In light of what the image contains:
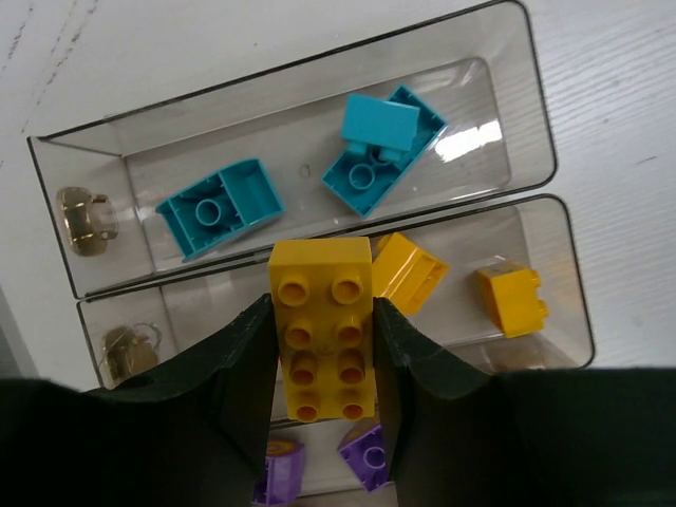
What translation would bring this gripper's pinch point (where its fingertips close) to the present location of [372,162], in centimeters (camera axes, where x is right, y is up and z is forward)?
(2.2, 6.6, 6.3)

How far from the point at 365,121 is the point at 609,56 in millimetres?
142

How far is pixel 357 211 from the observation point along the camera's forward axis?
216mm

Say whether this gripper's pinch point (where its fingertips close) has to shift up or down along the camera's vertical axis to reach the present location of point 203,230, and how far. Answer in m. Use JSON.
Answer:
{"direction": "up", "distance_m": 0.031}

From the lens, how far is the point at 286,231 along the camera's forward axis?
9.61 inches

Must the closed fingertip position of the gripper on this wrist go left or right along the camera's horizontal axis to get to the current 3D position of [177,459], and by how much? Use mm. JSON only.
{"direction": "left", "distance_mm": 18}

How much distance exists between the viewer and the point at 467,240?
9.17 inches

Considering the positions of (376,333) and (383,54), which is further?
(383,54)

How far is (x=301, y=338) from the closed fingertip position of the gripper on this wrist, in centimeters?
2.0

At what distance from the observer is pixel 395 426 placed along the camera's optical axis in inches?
3.22

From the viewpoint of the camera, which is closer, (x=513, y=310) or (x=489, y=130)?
(x=513, y=310)

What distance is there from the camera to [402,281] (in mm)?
181

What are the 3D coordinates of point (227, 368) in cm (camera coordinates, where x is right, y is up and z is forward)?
(-2.3, -2.2, 8.3)

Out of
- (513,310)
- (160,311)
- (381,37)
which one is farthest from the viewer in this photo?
(160,311)

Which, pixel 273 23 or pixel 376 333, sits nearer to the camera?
pixel 376 333

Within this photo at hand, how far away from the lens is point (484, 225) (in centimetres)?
23.1

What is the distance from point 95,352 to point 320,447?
0.140 metres

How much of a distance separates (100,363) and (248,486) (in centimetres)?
14.4

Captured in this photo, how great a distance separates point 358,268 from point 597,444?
9.6 cm

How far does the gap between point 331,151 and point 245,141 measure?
51 mm

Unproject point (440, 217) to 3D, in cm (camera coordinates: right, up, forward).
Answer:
(5.6, 2.4, 23.2)

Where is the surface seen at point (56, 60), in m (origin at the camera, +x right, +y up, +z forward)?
(-0.173, 0.121, 0.248)

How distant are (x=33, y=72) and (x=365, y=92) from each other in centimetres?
20.5

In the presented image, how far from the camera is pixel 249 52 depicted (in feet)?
0.769

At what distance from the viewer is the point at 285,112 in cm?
23.5

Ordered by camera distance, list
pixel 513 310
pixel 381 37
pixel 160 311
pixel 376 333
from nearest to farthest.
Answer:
1. pixel 376 333
2. pixel 513 310
3. pixel 381 37
4. pixel 160 311

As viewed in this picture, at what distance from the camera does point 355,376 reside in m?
0.138
